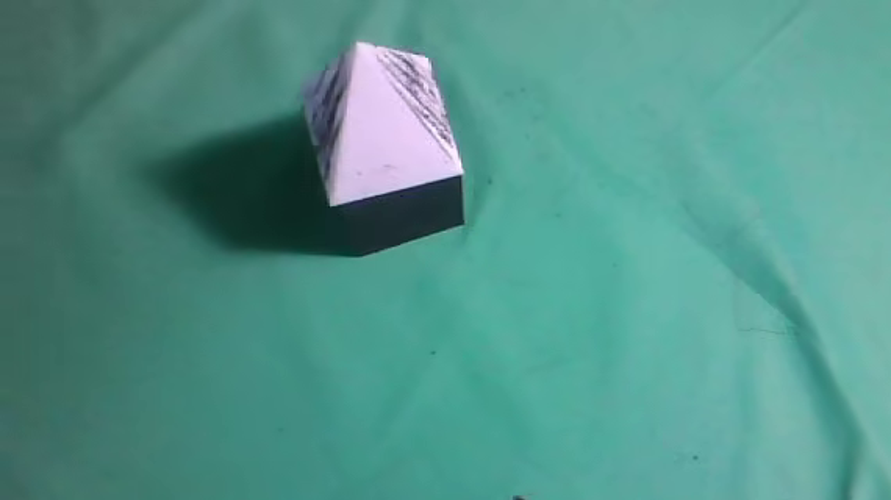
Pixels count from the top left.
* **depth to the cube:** 0.355 meters.
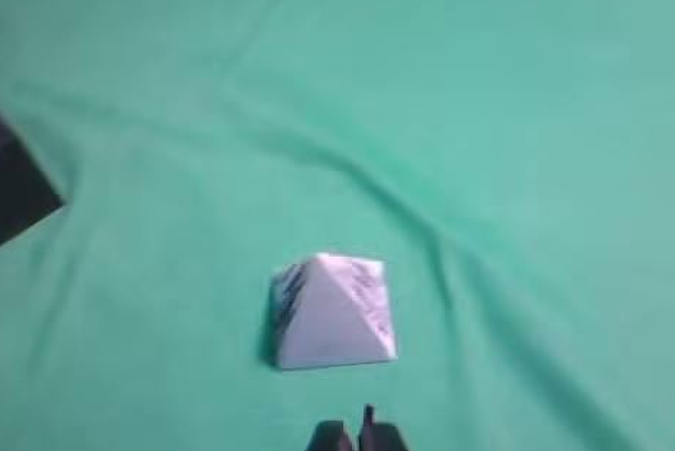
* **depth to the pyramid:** 0.344 meters.
